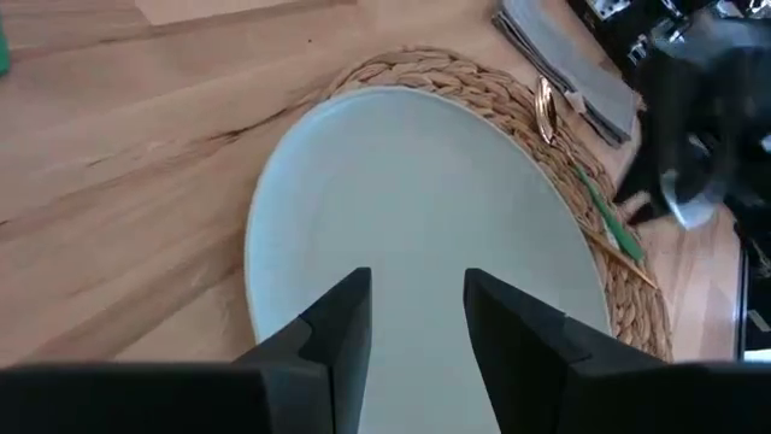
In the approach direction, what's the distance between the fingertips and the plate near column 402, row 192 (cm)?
15.0
